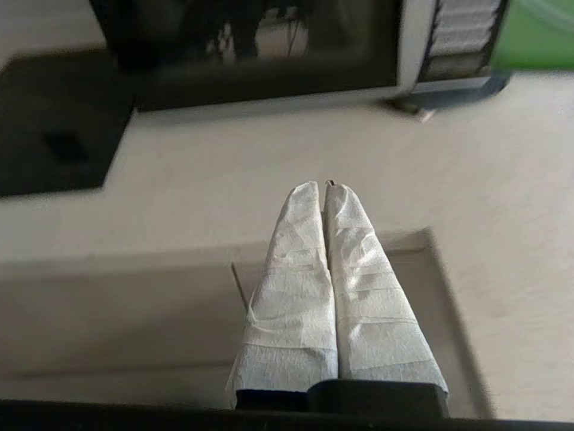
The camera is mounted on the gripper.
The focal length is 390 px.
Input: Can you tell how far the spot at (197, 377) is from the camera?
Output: 69.9 cm
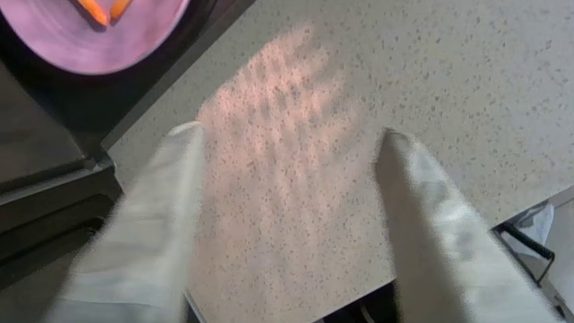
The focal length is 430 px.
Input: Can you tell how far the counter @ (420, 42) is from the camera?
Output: 31.3 cm
